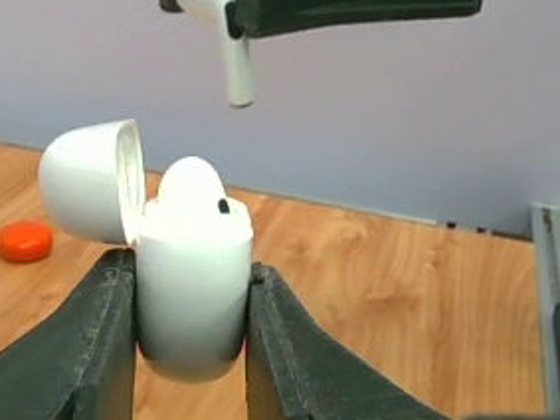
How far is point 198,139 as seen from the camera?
35.89 inches

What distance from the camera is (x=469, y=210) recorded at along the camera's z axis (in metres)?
0.87

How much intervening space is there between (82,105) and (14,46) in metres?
0.11

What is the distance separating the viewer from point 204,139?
2.983ft

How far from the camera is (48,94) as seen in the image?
3.072 feet

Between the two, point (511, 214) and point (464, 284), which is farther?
point (511, 214)

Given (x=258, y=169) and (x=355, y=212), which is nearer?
(x=355, y=212)

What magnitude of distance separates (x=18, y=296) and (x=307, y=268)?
24.5 centimetres

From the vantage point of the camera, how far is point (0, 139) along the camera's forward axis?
979mm

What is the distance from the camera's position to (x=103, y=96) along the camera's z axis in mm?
919

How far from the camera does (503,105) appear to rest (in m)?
0.82

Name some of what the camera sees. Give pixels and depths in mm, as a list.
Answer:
- white charging case (194,248): 125 mm
- white stemmed earbud (236,66): 164 mm

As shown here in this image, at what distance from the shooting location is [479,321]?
627mm

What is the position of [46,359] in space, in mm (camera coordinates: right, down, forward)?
(-28, 18, 90)

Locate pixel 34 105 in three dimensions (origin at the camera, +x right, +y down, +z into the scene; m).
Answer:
(-0.311, -0.131, 0.948)

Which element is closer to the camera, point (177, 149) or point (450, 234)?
point (450, 234)

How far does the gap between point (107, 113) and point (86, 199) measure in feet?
2.71

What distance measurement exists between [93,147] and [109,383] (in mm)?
46
